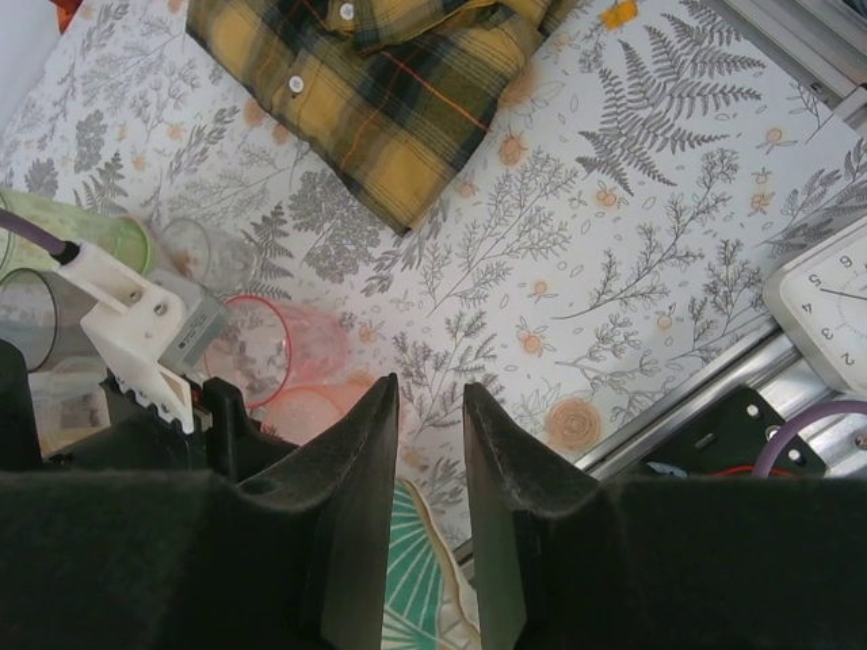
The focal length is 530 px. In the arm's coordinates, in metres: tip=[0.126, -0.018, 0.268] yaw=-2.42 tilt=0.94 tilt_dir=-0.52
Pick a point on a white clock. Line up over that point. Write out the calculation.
White clock: at (827, 305)
Going straight down, the gripper lands at: (578, 350)
Gap right in the picture ≈ 0.145 m
Gap up in the picture ≈ 0.030 m
Picture right, in the arm's axes = (cos(yaw), sin(yaw)) = (cos(-2.42), sin(-2.42)) = (-0.751, -0.661)
Picture up, in the arm's axes = (-sin(yaw), cos(yaw)) = (0.661, -0.751)
Move = gap right * picture right + gap up * picture up = 0.145 * (-0.751, -0.661) + 0.030 * (0.661, -0.751) = (-0.089, -0.118) m
Goal = tip + move = (0.126, -0.018) + (-0.089, -0.118) = (0.037, -0.136) m
Length of the move = sqrt((-0.089)^2 + (-0.118)^2) = 0.148 m
Lined up already (within 0.02 m)? 0.148 >= 0.02, so no
